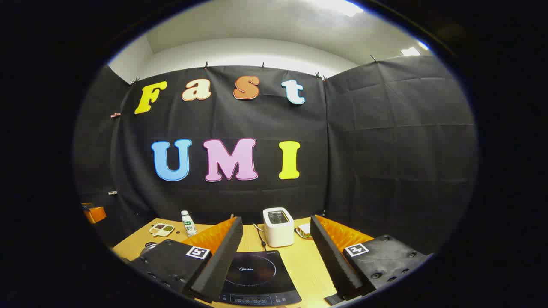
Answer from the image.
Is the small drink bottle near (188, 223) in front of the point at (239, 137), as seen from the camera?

yes

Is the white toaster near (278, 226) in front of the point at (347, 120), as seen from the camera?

yes

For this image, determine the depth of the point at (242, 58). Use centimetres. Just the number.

96.5

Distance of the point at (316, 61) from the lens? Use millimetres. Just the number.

1208

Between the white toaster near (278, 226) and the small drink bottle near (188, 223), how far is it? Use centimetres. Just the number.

47.0

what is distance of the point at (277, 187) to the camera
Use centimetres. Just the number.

104.1

